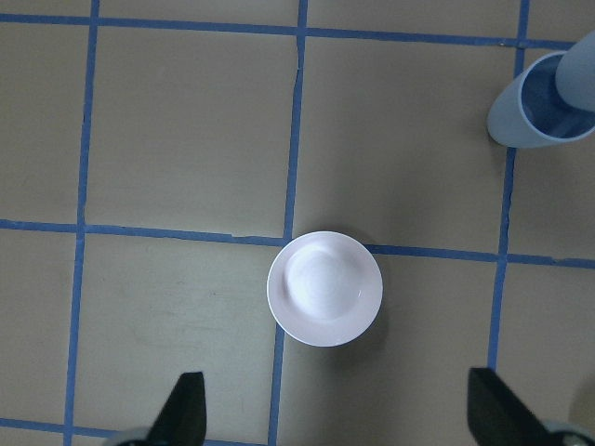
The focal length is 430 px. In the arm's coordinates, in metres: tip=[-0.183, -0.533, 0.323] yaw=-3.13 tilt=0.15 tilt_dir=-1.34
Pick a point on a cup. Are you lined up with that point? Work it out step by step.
Cup: pixel (515, 125)
Going straight down, the gripper lands at: (323, 283)
Gap right in the image ≈ 0.182 m
Gap up in the image ≈ 0.155 m
Image right, in the arm's axes = (cos(yaw), sin(yaw)) = (cos(-3.13), sin(-3.13)) = (-1.000, -0.012)
Image up, in the arm's axes = (-sin(yaw), cos(yaw)) = (0.012, -1.000)
Move = gap right × image right + gap up × image up = 0.182 × (-1.000, -0.012) + 0.155 × (0.012, -1.000) = (-0.180, -0.157) m
New position = tip + move = (-0.183, -0.533) + (-0.180, -0.157) = (-0.363, -0.690) m
Distance to move = √((-0.180)² + (-0.157)²) = 0.239 m
Lined up (within 0.02 m)? 0.239 ≥ 0.02, so no
